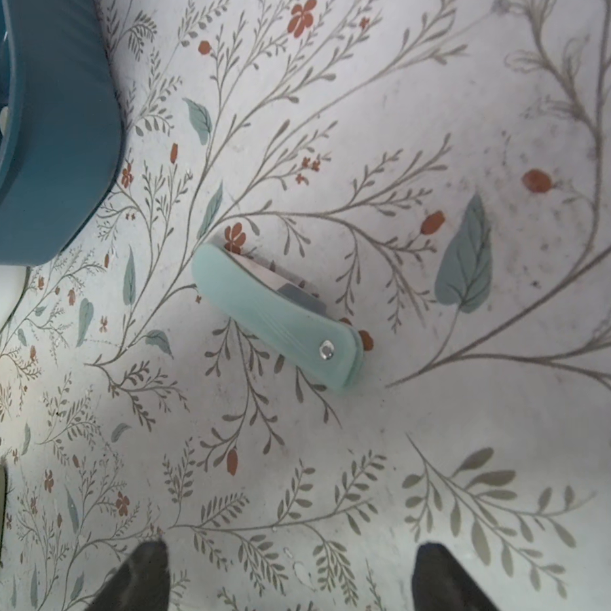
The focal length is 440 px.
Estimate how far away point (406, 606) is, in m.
0.146
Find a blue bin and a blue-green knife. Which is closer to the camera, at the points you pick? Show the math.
Blue bin: at (31, 176), depth ~ 23.3 cm
Blue-green knife: at (266, 304), depth ~ 18.0 cm
Comparison: 18.0 < 23.3
Closer to the camera: blue-green knife
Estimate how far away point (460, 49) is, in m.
0.140
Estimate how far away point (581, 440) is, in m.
0.116
